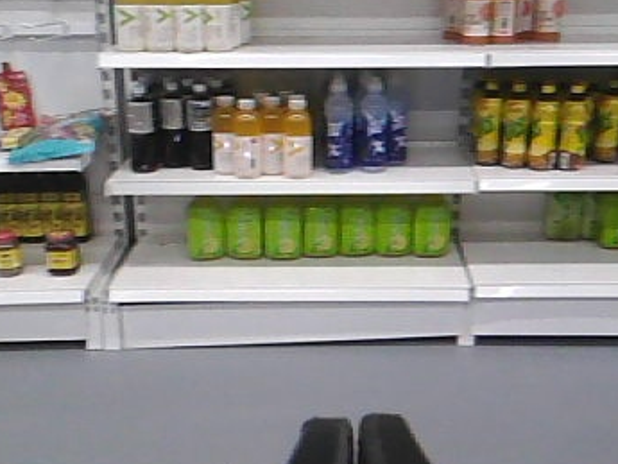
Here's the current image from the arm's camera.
The surface at <373, 154> lies at roughly two hundred fourteen centimetres from the camera.
The distance from the surface at <258, 287> to the surface at <72, 373> is forty-eight centimetres.
The surface at <258, 287> lies at roughly two hundred seventeen centimetres from the camera.
The range from the camera to the surface at <292, 47> is two hundred twelve centimetres.
The distance between the camera and the surface at <420, 396> comes out to one hundred ninety-six centimetres.
The real-world distance between the surface at <197, 115> and the surface at <292, 47> is approximately twenty-eight centimetres.
